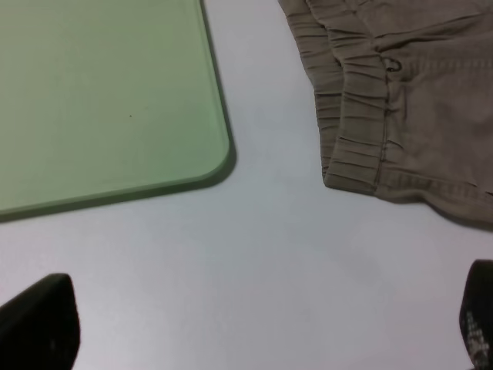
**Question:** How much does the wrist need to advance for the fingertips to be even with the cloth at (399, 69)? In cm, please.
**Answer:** 34.3 centimetres

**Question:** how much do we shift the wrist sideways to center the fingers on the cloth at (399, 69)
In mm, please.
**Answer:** right: 137 millimetres

